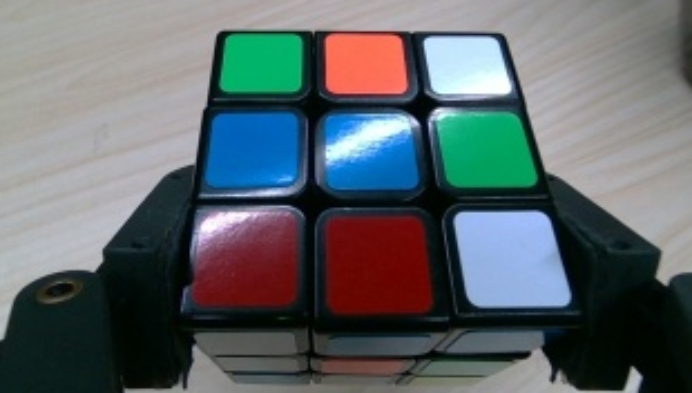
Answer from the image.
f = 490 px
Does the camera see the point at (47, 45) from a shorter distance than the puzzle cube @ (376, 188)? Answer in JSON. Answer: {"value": false}
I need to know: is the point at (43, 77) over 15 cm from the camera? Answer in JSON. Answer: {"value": true}
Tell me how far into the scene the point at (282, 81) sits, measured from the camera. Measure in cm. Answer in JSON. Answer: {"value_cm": 8.6}
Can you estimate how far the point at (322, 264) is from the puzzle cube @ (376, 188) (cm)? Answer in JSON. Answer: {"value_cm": 1.5}
